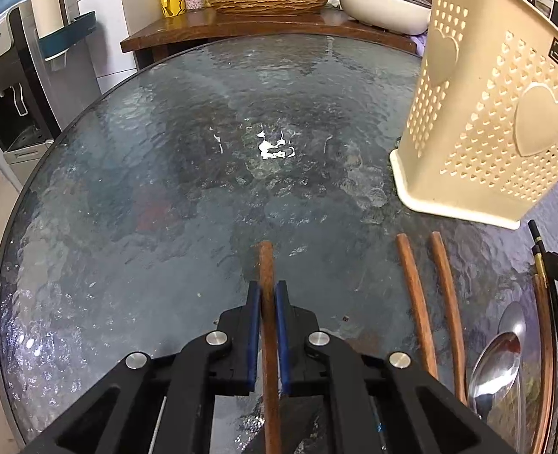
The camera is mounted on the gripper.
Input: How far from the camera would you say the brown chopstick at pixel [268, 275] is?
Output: I'd say 131 mm.
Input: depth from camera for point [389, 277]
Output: 142 mm from the camera.
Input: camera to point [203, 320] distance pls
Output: I'd say 126 mm.
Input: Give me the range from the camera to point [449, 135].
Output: Roughly 117 mm.
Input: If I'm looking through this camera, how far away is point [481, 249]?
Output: Roughly 153 mm.
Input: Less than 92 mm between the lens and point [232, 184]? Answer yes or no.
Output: no
